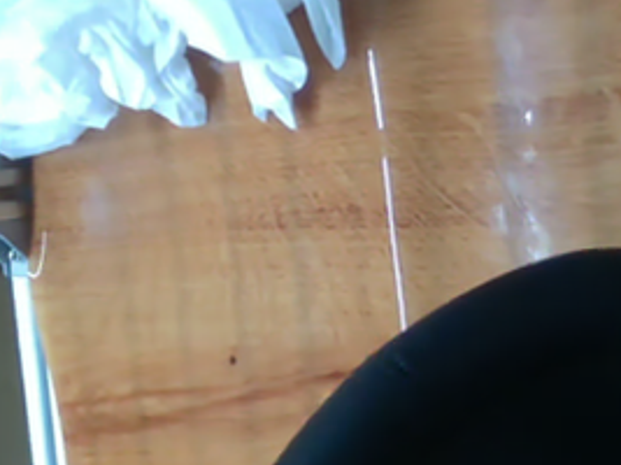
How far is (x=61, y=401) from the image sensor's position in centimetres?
62.2

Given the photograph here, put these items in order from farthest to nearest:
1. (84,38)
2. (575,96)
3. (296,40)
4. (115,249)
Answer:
(115,249) > (84,38) > (296,40) > (575,96)

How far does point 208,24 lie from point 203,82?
0.081m

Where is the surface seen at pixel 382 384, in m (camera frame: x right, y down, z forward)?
(0.018, 0.037, 0.257)

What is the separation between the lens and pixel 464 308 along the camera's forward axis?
261 millimetres

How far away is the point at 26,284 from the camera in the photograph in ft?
2.064

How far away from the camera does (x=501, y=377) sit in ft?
0.836

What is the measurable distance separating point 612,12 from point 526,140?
0.062m

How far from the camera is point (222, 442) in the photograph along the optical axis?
55.0 cm

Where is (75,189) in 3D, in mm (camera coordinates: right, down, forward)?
(-127, -24, 595)

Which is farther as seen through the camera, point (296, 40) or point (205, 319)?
point (205, 319)

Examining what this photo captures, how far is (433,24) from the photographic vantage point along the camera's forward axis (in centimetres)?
45.1

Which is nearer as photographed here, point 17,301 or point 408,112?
point 408,112

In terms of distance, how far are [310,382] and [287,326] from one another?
0.029m

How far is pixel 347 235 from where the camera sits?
49.0cm

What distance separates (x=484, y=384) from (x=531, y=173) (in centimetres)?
19.1

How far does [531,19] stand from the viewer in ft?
1.386

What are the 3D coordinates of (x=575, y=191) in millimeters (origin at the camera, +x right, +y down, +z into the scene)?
(107, -17, 418)

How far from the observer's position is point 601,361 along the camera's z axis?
0.261 metres

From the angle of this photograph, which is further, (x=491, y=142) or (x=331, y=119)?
(x=331, y=119)

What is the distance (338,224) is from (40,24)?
0.544ft

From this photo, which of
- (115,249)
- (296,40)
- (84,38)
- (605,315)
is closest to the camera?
(605,315)
